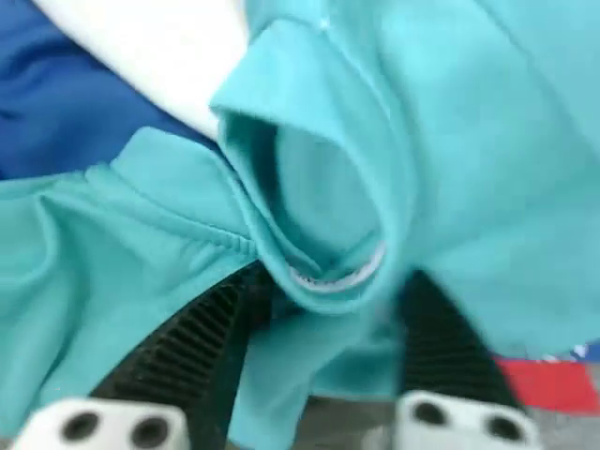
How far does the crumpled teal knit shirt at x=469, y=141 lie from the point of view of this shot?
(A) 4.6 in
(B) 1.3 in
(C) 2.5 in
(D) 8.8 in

A

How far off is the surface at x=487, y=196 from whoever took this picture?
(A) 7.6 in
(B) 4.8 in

B

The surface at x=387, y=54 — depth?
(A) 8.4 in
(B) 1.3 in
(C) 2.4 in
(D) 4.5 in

D

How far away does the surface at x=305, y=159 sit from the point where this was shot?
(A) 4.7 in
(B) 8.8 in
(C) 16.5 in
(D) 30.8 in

A

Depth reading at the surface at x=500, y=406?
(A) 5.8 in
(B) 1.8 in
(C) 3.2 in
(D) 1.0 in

C

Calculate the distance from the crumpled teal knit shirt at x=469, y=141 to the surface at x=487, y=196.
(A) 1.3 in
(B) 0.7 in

B

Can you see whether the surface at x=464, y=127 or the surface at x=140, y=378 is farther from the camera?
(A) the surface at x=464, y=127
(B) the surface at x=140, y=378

A

